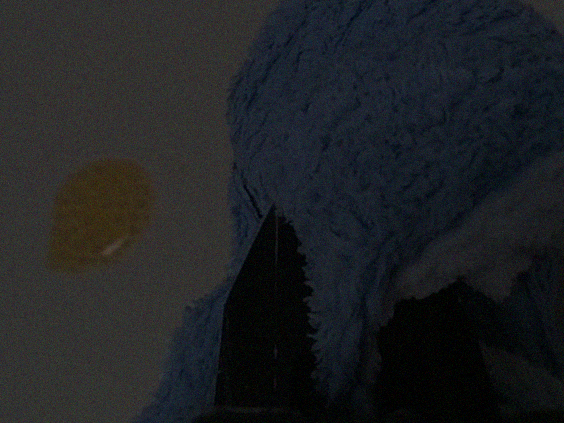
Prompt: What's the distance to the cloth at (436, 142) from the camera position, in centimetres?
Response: 8.0 cm.

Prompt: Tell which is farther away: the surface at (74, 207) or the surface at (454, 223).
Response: The surface at (74, 207).

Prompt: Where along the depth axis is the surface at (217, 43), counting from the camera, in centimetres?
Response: 17.8 cm.

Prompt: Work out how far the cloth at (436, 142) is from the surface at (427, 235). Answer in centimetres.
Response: 1.3 cm.

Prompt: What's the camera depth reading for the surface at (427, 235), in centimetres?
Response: 7.9 cm.

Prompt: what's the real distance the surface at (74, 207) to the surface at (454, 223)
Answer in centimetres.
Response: 13.8 cm.

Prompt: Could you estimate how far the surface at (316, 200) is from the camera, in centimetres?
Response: 8.5 cm.

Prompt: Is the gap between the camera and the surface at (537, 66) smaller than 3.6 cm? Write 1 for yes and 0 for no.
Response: 0

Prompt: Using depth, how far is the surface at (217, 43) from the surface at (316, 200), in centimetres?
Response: 11.1 cm.

